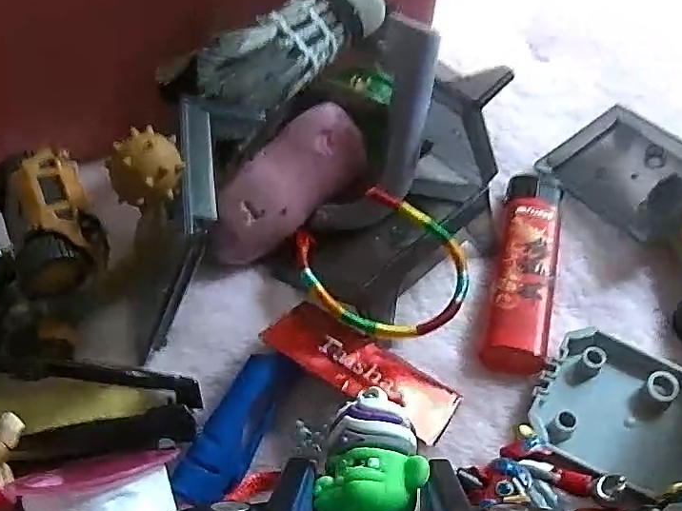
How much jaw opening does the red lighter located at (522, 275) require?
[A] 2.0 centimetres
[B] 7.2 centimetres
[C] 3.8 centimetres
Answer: A
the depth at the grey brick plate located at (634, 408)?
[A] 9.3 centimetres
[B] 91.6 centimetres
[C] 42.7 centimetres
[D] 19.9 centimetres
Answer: D
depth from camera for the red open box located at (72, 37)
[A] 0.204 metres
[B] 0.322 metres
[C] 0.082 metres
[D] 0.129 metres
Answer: A
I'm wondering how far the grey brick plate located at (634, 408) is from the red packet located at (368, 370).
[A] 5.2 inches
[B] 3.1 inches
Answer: B
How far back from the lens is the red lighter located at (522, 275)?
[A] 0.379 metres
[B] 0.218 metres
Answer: B
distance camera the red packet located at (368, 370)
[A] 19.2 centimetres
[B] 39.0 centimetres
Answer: A
